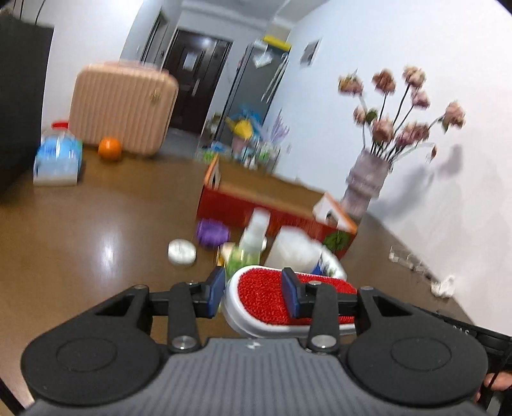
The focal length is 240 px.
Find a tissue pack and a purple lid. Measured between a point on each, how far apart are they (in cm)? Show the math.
Tissue pack: pixel (57, 160), depth ≈ 33.3 cm
Purple lid: pixel (211, 233), depth ≈ 38.2 cm
Gap in the image plane ≈ 33.4 cm
Depth gap = 38.2 - 33.3 = 4.9 cm
Distance = √(gap in the image plane² + depth gap²) = √(33.4² + 4.9²) = 33.8 cm
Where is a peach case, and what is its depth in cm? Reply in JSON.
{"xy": [123, 105], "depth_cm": 52.0}
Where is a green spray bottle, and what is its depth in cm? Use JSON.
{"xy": [251, 243], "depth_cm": 24.6}
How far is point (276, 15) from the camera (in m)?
2.806
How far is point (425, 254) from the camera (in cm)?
67.8
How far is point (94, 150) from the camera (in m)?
0.542
